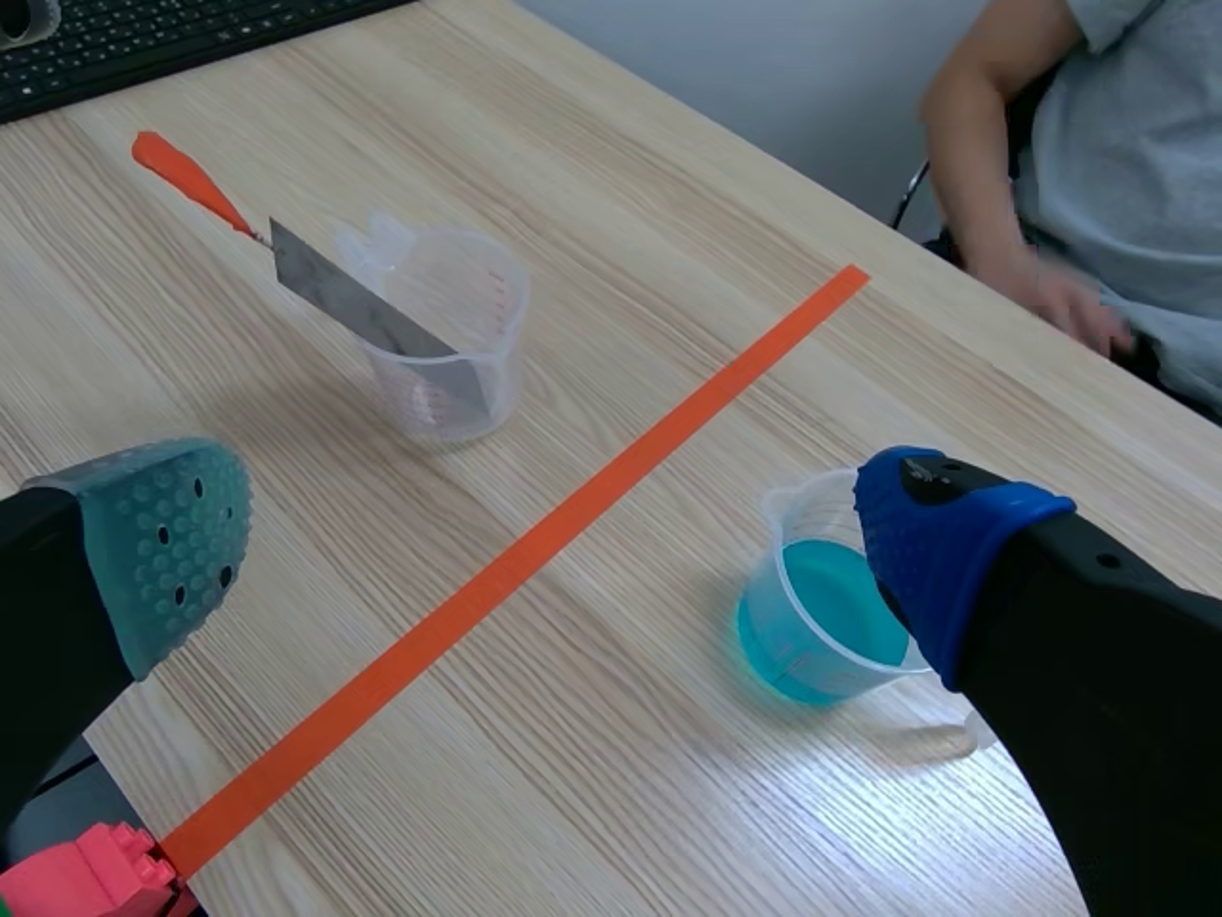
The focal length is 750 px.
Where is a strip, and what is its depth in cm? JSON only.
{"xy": [350, 707], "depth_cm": 34.0}
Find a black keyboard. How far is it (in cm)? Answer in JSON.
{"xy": [107, 46], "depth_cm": 57.6}
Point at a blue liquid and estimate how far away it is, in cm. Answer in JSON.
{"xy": [829, 574], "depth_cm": 37.3}
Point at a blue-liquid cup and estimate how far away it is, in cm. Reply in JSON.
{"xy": [821, 635], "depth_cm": 29.8}
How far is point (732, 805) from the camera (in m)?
0.335
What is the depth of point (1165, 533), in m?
0.449
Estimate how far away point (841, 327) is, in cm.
51.8
